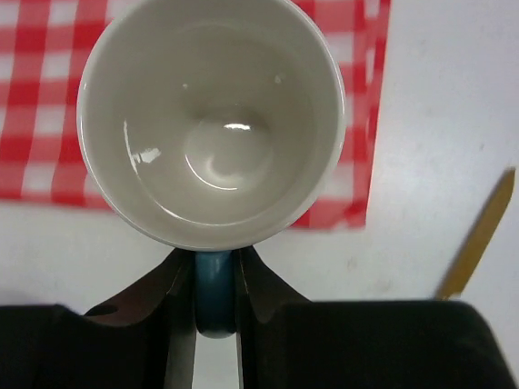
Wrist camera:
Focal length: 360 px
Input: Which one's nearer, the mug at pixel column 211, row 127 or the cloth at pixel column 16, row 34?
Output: The mug
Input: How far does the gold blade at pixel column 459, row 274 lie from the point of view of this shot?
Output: About 27 centimeters
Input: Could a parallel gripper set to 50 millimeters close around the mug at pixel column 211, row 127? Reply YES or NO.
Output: NO
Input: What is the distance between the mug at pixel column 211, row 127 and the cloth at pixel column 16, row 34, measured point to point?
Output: About 30 centimeters
